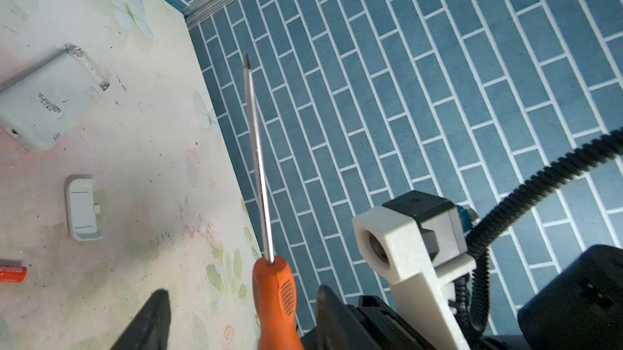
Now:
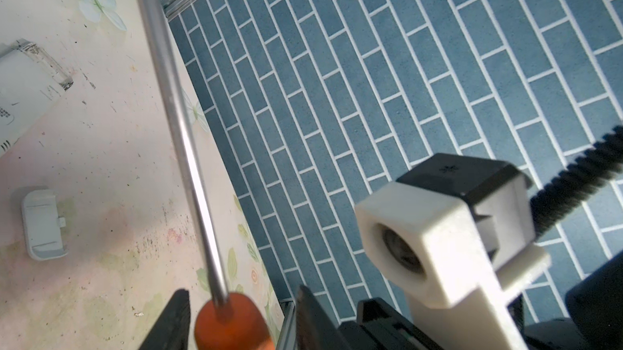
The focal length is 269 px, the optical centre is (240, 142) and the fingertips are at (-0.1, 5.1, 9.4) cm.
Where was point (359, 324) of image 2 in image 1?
[357, 307]
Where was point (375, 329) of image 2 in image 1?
[368, 312]
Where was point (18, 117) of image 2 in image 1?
[67, 113]
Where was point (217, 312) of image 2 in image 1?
[266, 262]
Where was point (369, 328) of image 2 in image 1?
[364, 311]
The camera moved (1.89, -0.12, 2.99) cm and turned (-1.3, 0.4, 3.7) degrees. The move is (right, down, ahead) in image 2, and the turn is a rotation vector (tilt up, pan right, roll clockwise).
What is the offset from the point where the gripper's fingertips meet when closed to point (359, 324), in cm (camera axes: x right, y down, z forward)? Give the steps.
Match in image 1: (357, 307)
Lens distortion: small
With the camera's turn undone = (357, 307) rotated by (1.3, -0.4, -3.7) degrees = (363, 291)
Shift in y = 291 - 324 = -33 px
Pixels from centre = 291 - 142 = 149 px
Depth = (focal length × move down - pixels from centre × move ahead) / shift = (269 × (-0.12) - 149 × 2.99) / (-33) = (-32.28 - 445.51) / (-33) = -477.79 / (-33) = 14.5 cm
Right of the camera ≈ 6.4 cm
Down from the camera ≈ 9.1 cm
Offset = (right, down, depth) - fingertips = (6.4, 9.1, 14.5) - (-0.1, 5.1, 9.4) = (6.5, 4.0, 5.1) cm
Is that point where the fingertips would close? no
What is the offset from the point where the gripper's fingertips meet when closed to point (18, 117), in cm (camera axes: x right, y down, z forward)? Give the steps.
Match in image 1: (67, 113)
Lens distortion: small
With the camera's turn undone = (67, 113) rotated by (1.3, -0.4, -3.7) degrees = (62, 118)
Shift in x = 62 - 18 = 44 px
Pixels from centre = 62 - 240 = -178 px
Depth = (focal length × move right - pixels from centre × move ahead) / shift = (269 × 1.89 - (-178) × 2.99) / 44 = (508.41 - (-532.22)) / 44 = 1040.63 / 44 = 23.7 cm
Right of the camera = (x - centre x) × depth / focal length = (18 - 240) × 23.7 / 269 = -19.6 cm
Down from the camera = (y - centre y) × depth / focal length = (117 - 142) × 23.7 / 269 = -2.2 cm
Offset = (right, down, depth) - fingertips = (-19.6, -2.2, 23.7) - (-0.1, 5.1, 9.4) = (-19.5, -7.3, 14.3) cm
Is that point where the fingertips would close? no
